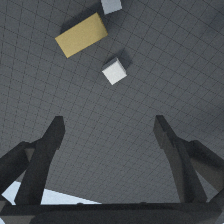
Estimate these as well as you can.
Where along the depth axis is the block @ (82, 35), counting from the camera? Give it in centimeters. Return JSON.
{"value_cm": 23.4}

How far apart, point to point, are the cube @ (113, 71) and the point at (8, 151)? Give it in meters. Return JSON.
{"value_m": 0.347}

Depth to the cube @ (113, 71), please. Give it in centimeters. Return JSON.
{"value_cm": 26.1}

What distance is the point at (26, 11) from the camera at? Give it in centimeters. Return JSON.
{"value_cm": 24.0}

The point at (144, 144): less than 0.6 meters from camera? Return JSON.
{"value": true}

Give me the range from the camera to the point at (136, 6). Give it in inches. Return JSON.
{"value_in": 9.4}

